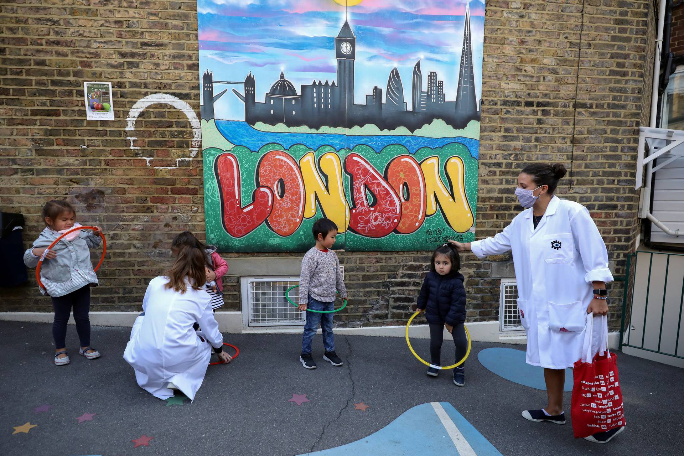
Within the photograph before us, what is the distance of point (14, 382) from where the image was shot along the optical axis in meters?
3.62

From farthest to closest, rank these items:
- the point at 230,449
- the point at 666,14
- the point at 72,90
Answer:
the point at 666,14 → the point at 72,90 → the point at 230,449

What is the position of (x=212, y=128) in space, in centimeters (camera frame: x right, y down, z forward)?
(-148, -114, 469)

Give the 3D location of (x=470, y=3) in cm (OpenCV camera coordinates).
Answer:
(152, -266, 484)

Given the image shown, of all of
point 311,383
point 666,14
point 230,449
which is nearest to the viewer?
point 230,449

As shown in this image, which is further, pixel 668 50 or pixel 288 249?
pixel 668 50

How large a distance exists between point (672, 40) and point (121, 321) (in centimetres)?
911

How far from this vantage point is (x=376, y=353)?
4605 millimetres

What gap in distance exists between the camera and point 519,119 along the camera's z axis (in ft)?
16.5

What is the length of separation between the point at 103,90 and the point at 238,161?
168cm

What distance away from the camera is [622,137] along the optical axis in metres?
5.18

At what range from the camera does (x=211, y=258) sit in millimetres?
4305

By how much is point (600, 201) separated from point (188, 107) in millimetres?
5165

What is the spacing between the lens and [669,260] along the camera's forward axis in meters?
5.71

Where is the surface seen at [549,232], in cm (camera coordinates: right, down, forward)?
(158, 3, 311)

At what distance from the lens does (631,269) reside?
5.56m

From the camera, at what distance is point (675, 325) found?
5816mm

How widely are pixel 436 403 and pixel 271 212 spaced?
2.72 metres

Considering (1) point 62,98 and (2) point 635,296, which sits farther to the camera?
(2) point 635,296

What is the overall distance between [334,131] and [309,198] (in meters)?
0.83

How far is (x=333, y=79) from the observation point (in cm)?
479

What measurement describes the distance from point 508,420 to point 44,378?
161 inches
